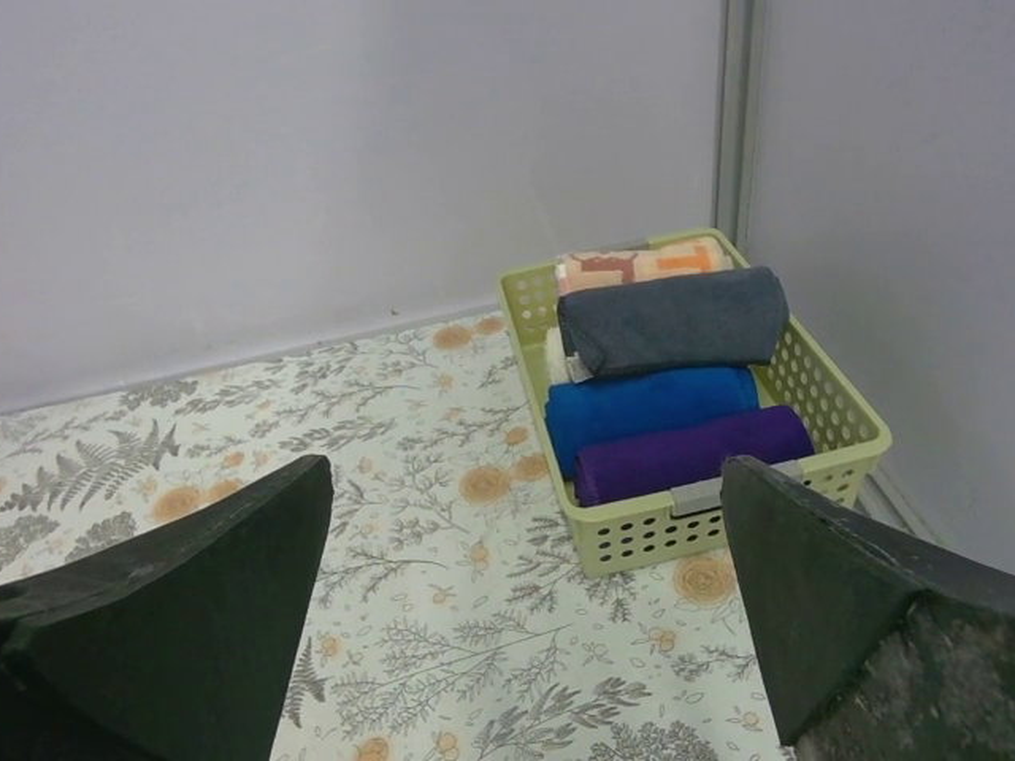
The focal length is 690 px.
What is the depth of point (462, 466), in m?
0.56
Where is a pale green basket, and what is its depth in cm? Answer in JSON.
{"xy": [636, 531], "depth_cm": 43.6}
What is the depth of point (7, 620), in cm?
6.0
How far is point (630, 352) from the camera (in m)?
0.49
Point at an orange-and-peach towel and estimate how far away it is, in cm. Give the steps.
Pixel: (687, 257)
Edges: (557, 275), (722, 250)
Apparent span = √((722 - 557)² + (275 - 250)²) = 167 px
Actual span ≈ 13.5 cm
Depth = focal length · actual span / apparent span = 690 · 13.5 / 167 = 55.8 cm
